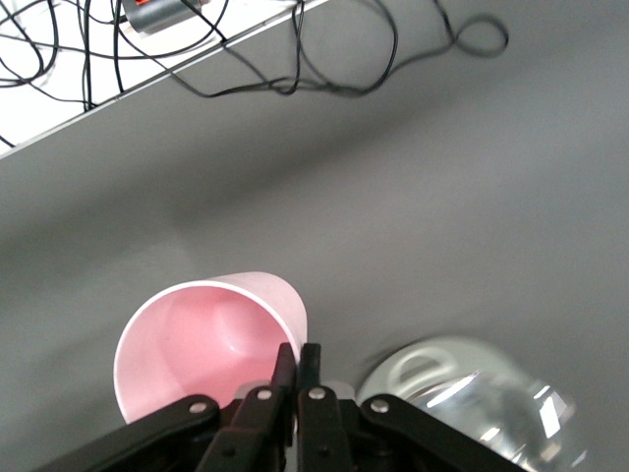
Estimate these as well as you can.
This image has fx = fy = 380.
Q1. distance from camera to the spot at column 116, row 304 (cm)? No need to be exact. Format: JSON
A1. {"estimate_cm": 53}

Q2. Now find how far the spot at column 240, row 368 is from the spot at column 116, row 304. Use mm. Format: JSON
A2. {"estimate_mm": 402}

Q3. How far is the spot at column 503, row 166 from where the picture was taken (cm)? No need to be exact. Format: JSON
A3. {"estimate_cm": 52}

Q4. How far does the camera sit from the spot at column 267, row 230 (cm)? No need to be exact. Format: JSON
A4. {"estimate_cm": 52}

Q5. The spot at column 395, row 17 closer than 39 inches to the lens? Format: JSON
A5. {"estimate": true}

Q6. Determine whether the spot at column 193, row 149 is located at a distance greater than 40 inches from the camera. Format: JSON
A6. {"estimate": false}

